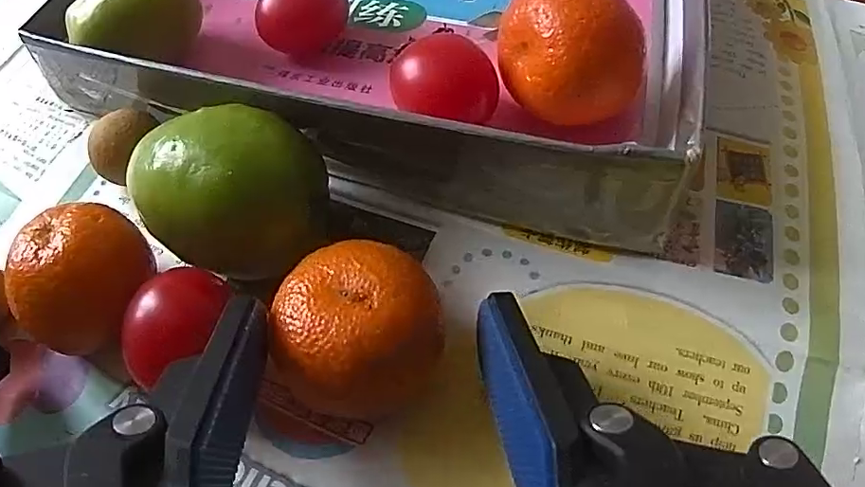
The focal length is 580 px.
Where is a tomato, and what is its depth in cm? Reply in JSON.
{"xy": [441, 74], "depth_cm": 14.8}
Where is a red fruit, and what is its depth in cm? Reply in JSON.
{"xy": [173, 314], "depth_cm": 11.8}
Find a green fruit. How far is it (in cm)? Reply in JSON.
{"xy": [226, 185], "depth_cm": 12.7}
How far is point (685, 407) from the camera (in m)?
0.114
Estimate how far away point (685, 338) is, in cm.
12.6
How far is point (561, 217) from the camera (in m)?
0.140
